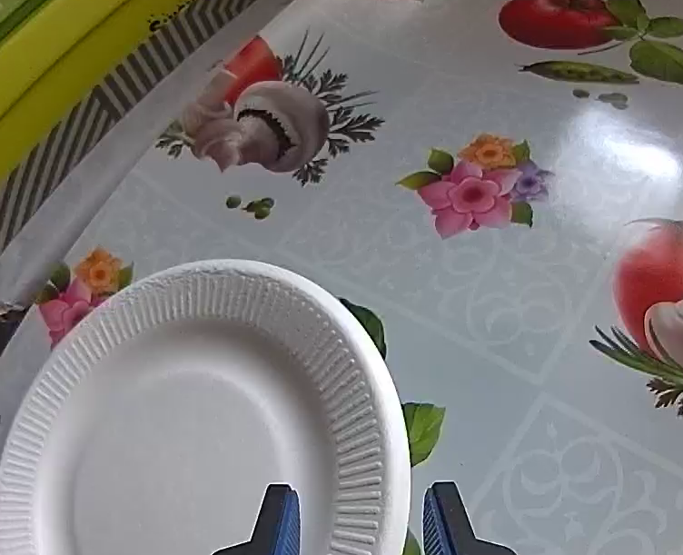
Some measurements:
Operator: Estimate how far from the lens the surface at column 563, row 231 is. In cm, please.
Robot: Roughly 19.0 cm from the viewpoint.
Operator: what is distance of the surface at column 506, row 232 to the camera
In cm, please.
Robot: About 19.8 cm from the camera.
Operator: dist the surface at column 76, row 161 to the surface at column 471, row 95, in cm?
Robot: Estimated: 27.3 cm.
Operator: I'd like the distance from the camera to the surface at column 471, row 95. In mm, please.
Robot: The surface at column 471, row 95 sits about 249 mm away.
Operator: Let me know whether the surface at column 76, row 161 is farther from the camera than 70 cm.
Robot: no
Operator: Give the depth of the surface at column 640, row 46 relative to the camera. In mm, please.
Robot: About 236 mm from the camera.
